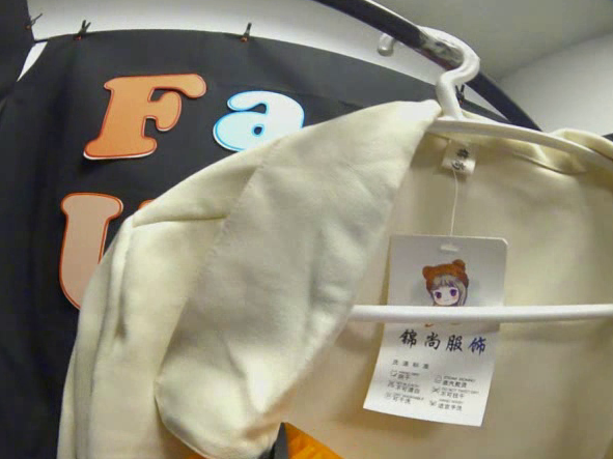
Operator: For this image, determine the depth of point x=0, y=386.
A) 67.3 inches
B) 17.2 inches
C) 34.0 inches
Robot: B
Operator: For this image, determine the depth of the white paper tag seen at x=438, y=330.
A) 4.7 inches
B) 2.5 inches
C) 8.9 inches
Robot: A
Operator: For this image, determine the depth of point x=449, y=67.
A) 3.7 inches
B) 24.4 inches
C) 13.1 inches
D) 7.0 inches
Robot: D
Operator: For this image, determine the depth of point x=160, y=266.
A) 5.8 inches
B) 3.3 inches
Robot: A
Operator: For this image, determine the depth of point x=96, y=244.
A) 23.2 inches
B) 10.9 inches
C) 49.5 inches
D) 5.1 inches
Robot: A
